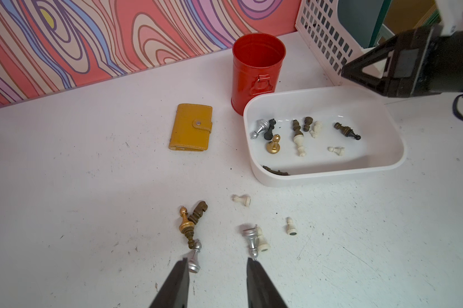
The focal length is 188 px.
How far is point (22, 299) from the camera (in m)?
0.28
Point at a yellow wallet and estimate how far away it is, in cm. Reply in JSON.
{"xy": [190, 128], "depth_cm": 38.5}
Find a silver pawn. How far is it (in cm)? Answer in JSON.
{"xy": [193, 263], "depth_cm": 27.6}
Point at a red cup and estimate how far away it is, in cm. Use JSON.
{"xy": [257, 69], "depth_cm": 31.5}
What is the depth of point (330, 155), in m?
0.36
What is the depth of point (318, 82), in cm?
45.3
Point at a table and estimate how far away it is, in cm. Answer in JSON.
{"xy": [61, 204], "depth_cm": 34.4}
